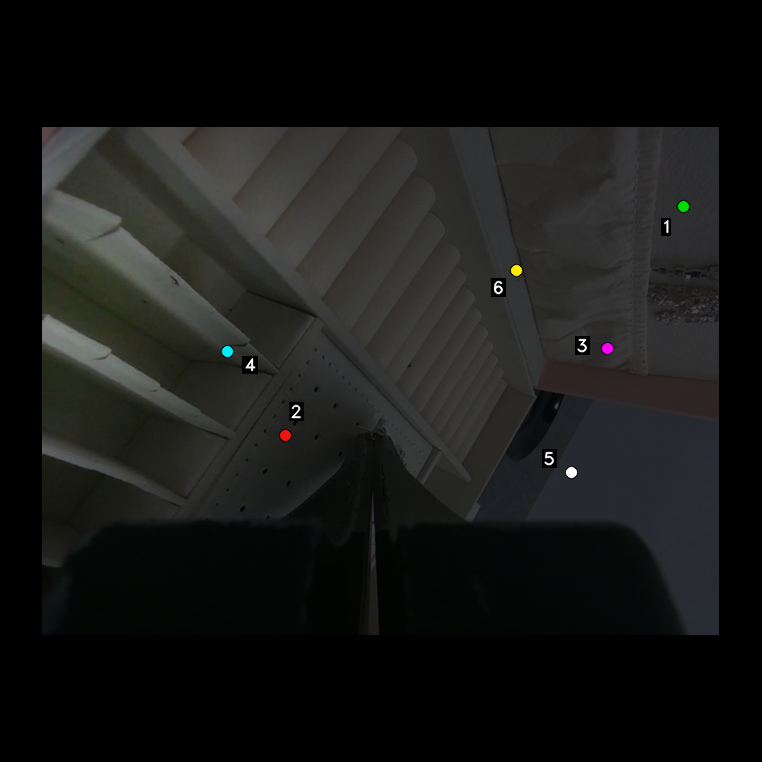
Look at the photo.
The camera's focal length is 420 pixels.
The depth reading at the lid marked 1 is 5 inches.
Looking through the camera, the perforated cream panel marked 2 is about 5 inches away.
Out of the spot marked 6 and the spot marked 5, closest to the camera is the spot marked 6.
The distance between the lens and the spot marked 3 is 8 inches.
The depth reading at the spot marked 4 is 4 inches.
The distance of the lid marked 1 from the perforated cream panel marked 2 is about 6 inches.
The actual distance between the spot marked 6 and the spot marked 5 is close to 26 inches.
